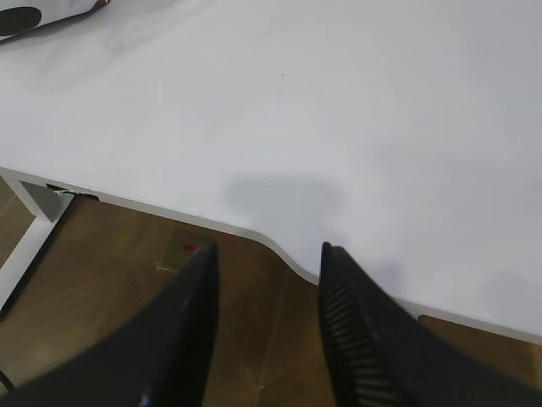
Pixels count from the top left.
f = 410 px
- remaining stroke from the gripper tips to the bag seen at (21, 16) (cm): 36.5
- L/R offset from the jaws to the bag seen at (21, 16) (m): 0.244 to the left
